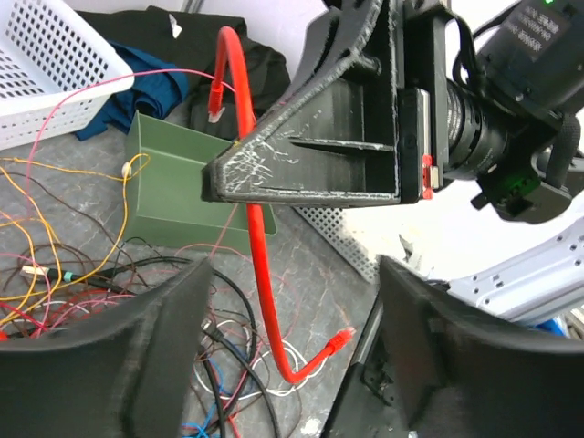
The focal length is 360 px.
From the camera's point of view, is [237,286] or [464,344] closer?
[464,344]

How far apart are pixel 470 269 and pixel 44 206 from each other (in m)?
0.807

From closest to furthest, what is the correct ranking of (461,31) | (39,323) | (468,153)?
(461,31)
(468,153)
(39,323)

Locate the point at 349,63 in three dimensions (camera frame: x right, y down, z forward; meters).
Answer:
(0.022, -0.066, 0.150)

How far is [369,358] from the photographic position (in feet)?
1.769

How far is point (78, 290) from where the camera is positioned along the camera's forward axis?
369mm

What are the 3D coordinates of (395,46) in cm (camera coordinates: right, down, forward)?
(4.5, -7.8, 16.1)

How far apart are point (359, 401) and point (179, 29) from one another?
0.673 metres

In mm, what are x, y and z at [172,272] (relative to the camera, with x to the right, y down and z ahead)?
(-158, 66, 451)

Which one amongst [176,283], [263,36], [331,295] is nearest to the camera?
[176,283]

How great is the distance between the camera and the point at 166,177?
1.763 feet

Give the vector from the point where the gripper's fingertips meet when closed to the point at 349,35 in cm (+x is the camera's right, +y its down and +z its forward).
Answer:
(2.5, -10.0, 0.7)

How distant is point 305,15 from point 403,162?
0.688 metres

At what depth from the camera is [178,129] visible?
536mm

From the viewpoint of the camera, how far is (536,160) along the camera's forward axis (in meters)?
0.232

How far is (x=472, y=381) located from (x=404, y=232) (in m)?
0.631

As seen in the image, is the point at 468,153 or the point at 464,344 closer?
the point at 464,344

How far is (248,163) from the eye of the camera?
0.129 m

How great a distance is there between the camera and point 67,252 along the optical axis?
392mm

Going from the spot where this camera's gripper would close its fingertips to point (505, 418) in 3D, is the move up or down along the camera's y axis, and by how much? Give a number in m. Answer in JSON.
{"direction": "down", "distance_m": 0.017}

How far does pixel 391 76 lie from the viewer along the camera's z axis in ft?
0.518

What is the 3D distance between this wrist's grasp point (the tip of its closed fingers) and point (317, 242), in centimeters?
50.6

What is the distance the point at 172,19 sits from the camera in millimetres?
629

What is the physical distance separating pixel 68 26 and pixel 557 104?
542 millimetres

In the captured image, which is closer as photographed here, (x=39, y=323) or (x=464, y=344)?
(x=464, y=344)

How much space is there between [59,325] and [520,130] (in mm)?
423

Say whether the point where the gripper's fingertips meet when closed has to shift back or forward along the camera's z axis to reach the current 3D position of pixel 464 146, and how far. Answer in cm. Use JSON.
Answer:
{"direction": "forward", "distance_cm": 5.5}
